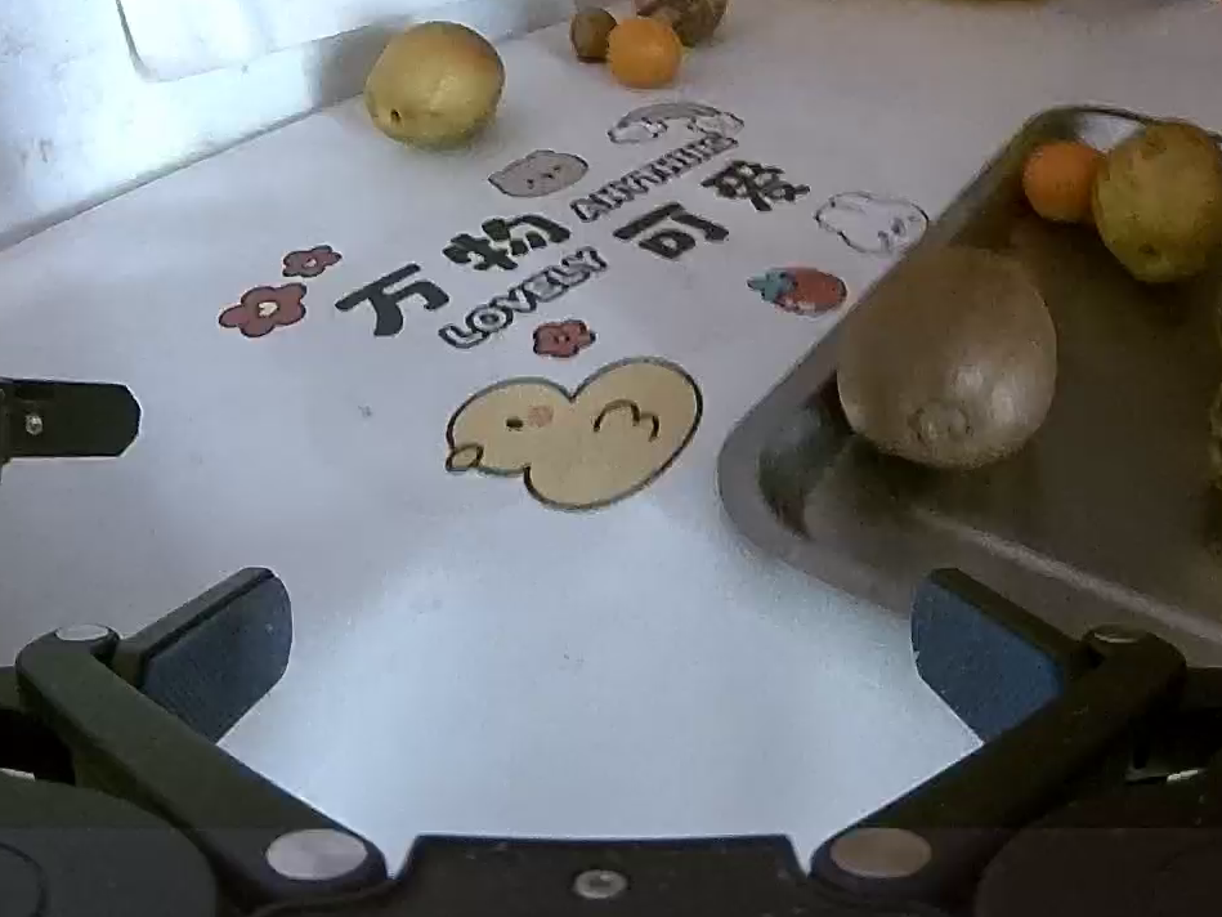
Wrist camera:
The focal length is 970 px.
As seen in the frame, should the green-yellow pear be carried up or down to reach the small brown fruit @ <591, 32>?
up
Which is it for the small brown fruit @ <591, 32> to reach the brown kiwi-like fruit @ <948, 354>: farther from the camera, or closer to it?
closer
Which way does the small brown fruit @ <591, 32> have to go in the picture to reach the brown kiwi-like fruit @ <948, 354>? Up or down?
down
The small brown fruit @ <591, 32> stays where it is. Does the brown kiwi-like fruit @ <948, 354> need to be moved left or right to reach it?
left
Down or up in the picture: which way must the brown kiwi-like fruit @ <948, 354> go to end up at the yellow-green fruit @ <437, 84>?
up
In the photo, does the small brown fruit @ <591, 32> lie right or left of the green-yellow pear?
left
